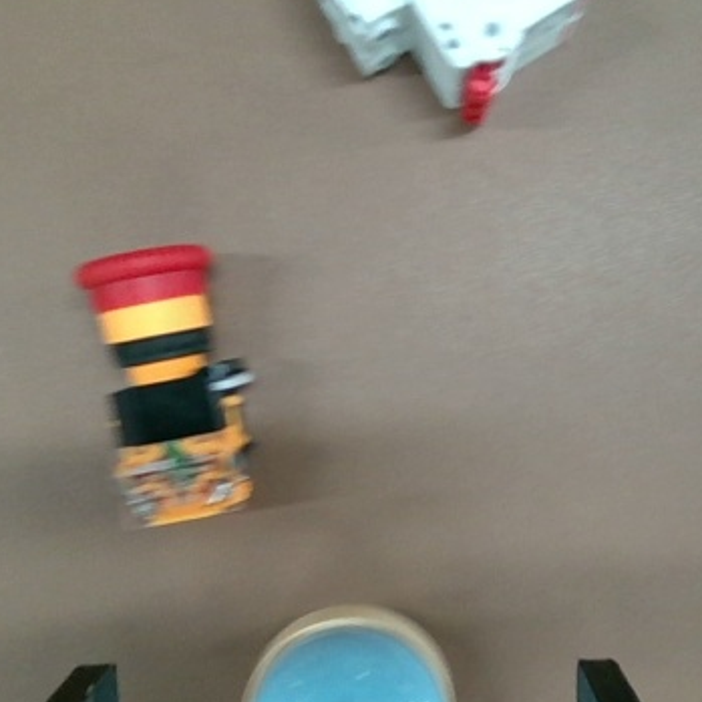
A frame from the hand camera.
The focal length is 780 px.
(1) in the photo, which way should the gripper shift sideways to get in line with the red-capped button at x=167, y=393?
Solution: left
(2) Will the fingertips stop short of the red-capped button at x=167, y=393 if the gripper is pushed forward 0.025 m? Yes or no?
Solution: yes
